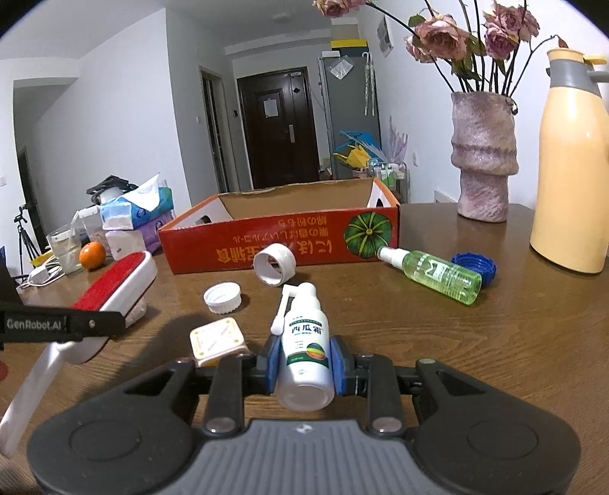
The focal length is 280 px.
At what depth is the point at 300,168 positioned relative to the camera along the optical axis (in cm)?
454.7

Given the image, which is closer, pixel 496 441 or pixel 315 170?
pixel 496 441

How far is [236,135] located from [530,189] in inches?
169.19

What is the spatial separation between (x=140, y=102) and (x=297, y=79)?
2.692 meters

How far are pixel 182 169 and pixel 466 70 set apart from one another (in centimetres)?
273.1

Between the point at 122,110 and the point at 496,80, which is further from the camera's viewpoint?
the point at 122,110

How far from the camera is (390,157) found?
7.662ft

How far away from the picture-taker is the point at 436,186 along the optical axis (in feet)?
4.470

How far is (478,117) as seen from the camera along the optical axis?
0.359m

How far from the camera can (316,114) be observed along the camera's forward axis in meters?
4.110

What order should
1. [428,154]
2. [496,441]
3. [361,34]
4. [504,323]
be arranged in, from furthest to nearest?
[361,34]
[428,154]
[504,323]
[496,441]

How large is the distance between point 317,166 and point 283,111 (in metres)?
1.122

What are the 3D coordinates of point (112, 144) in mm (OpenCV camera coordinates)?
(-2105, -1416, 2310)

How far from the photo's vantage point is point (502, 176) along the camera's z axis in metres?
0.402

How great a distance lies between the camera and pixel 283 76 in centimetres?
379.5

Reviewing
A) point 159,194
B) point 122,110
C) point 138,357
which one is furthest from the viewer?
point 122,110

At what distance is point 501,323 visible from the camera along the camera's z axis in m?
0.215

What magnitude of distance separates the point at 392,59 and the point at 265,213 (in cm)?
198.1

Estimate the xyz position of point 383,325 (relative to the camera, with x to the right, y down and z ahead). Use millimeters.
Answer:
(70, 45, 244)

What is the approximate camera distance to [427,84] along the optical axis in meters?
1.147

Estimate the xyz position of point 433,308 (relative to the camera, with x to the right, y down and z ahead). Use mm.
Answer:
(124, 32, 254)

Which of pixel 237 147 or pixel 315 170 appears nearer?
pixel 237 147
